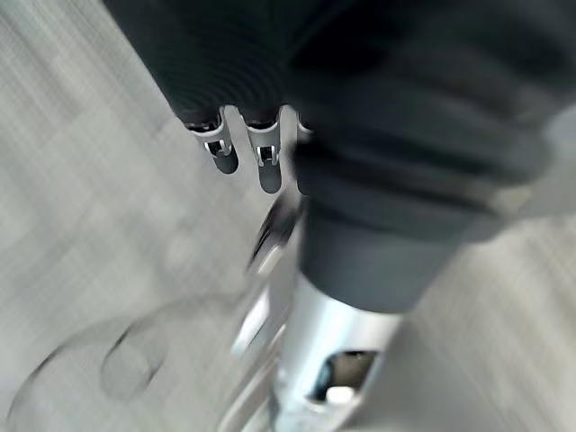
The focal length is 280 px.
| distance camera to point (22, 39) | 576 millimetres |
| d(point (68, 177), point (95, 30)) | 312 millimetres |
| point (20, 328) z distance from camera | 582 millimetres |
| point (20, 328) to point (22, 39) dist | 607 millimetres |
